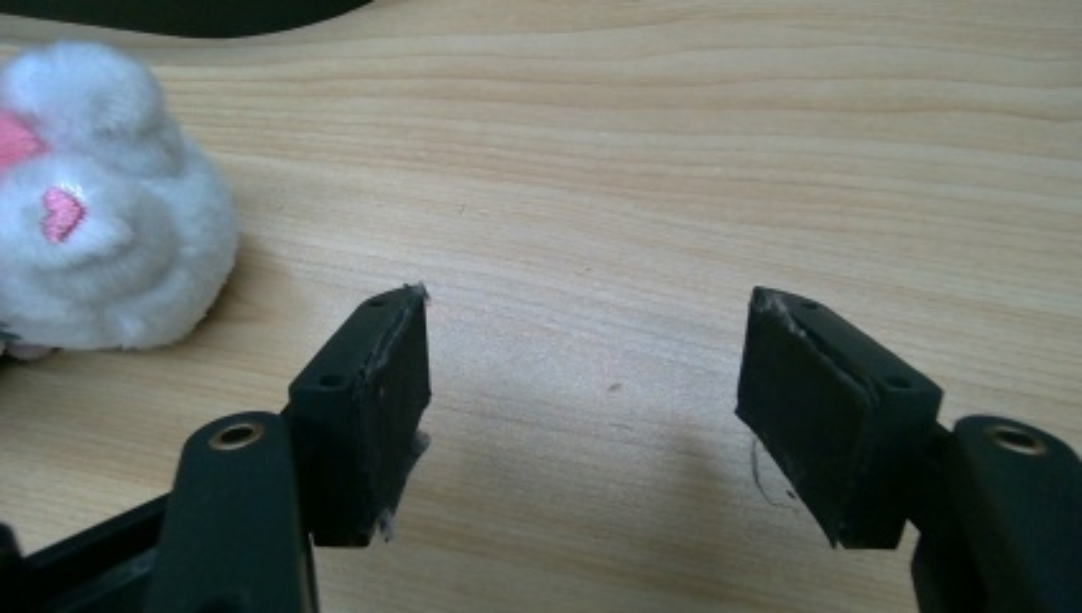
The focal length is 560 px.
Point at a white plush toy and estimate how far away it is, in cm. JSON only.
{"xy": [118, 220], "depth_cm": 9.5}
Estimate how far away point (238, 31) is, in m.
0.184
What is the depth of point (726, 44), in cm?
18.0
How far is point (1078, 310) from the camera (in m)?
0.130
